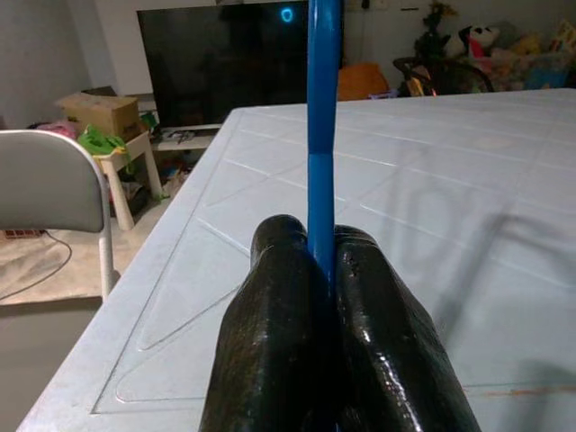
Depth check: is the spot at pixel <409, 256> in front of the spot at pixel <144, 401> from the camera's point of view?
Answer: No
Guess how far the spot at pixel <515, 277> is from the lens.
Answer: Roughly 8.7in
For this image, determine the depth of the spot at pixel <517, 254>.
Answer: Roughly 9.6in
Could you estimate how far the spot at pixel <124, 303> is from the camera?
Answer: Roughly 8.7in
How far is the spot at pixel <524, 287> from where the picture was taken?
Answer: Roughly 8.4in
